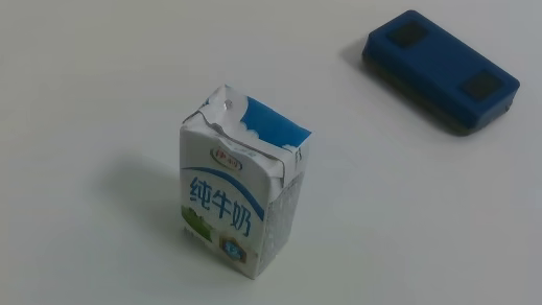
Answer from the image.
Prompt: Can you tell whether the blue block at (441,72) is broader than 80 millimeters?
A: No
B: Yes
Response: A: No

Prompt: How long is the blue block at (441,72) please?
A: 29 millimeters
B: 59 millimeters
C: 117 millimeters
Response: C: 117 millimeters

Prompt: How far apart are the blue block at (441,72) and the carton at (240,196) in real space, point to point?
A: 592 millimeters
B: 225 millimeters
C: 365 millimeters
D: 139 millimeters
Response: B: 225 millimeters

